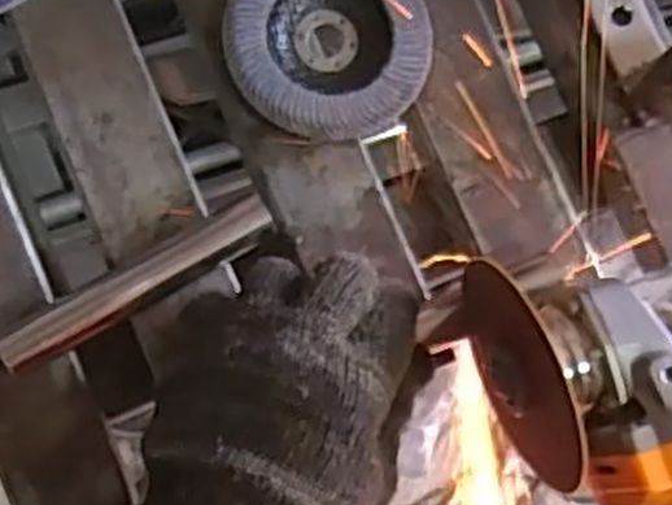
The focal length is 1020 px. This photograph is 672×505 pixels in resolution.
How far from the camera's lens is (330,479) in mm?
362

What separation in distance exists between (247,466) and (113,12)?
0.214 meters

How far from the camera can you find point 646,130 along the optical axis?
47.3 centimetres

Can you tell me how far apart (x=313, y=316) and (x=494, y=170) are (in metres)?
0.125

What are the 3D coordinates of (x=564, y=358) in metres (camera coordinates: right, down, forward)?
(0.086, 0.041, 0.394)

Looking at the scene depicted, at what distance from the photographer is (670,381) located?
1.262 feet

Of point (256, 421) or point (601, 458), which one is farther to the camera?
point (601, 458)

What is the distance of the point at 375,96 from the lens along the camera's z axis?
44.9 centimetres

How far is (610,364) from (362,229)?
0.119 metres

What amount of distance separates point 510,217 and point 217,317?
0.142 metres

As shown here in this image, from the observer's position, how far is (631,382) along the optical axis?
389 millimetres

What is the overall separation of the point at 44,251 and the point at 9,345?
0.214 feet

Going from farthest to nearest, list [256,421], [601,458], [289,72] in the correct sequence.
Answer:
[289,72] → [601,458] → [256,421]

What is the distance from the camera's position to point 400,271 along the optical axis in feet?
1.483

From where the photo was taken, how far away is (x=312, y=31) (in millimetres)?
457

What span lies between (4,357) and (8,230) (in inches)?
2.35

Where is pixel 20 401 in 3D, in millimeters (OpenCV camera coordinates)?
(-133, 63, 414)

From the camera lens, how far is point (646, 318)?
0.396 meters

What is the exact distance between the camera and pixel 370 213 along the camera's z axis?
450 millimetres

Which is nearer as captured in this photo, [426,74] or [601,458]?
[601,458]

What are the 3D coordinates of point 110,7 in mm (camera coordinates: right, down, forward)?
(-100, -108, 447)

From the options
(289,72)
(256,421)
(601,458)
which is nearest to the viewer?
(256,421)
